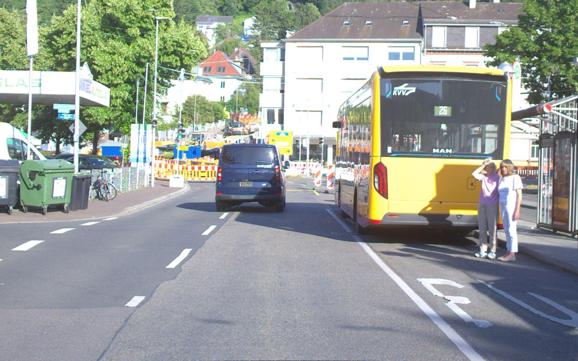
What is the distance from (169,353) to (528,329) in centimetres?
351

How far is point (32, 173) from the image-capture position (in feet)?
91.4

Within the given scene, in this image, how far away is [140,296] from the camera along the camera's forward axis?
1169cm

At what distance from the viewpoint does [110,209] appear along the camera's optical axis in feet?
98.2

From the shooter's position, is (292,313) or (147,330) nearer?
(147,330)

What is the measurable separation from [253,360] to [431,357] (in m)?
1.41

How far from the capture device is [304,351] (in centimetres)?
845

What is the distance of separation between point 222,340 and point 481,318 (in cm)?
290

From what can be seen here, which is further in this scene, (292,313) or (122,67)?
(122,67)

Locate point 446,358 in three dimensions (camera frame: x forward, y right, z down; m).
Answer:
(8.20, 1.27, 1.43)

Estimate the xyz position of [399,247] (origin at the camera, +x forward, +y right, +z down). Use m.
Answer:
(18.53, 2.01, 1.26)

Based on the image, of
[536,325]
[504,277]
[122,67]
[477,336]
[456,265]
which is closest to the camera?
[477,336]

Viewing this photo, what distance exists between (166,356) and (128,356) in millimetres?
297

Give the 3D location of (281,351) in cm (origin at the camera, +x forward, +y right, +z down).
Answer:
(849, -4, 143)

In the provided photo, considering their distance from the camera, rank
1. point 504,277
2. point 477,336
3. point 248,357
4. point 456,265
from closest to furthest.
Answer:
1. point 248,357
2. point 477,336
3. point 504,277
4. point 456,265

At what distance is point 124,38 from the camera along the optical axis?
61582 millimetres

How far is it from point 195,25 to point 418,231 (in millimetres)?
43745

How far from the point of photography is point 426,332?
30.9 feet

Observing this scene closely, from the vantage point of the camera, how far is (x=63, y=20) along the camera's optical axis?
5998cm

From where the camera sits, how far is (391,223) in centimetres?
1844

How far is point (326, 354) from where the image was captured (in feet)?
27.4

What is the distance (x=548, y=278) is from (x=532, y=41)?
44134 mm
